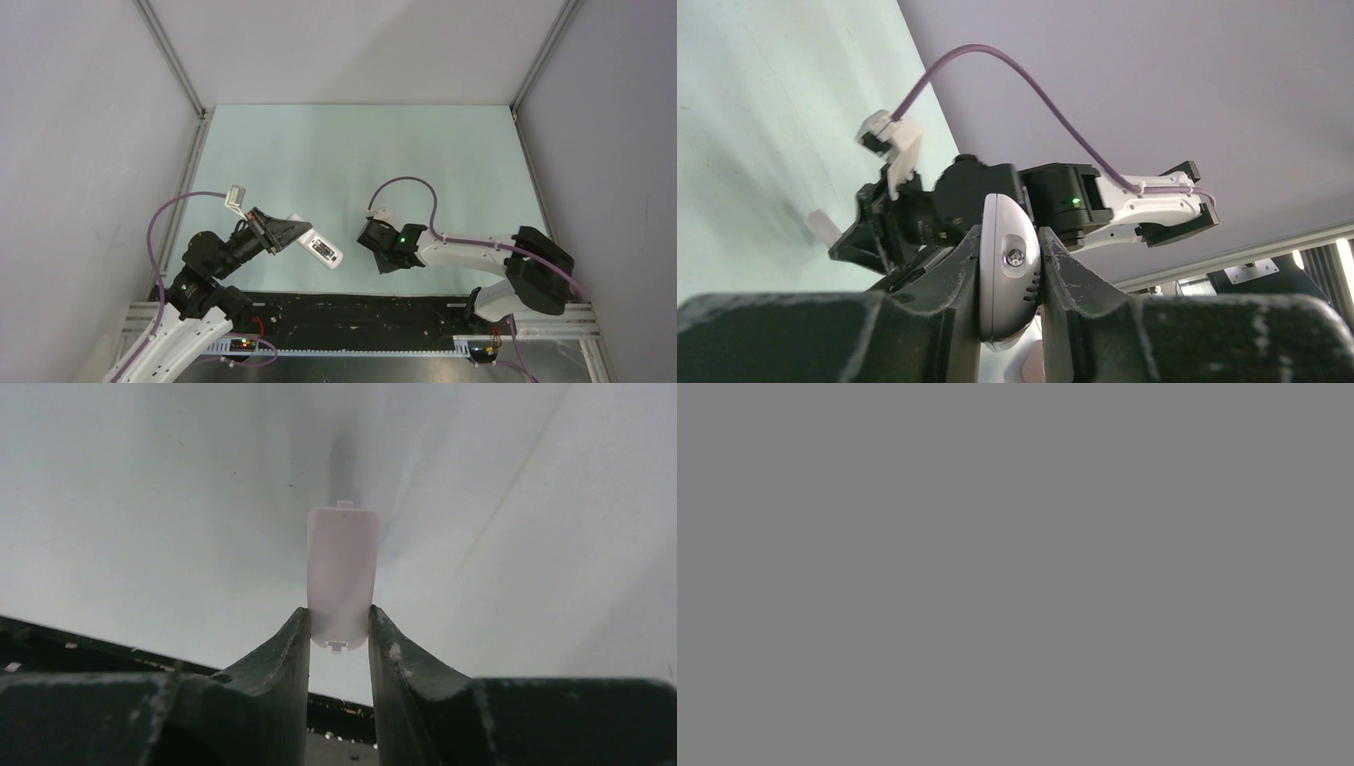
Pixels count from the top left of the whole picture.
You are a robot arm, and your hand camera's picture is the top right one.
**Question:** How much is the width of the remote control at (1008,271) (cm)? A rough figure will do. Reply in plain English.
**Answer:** The width of the remote control at (1008,271) is 2 centimeters.

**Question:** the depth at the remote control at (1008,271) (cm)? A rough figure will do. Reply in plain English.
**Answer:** Relative to the camera, the remote control at (1008,271) sits at a depth of 10 centimeters.

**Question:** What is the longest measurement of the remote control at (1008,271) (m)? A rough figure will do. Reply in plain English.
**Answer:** From one end to the other, the remote control at (1008,271) is roughly 0.05 meters.

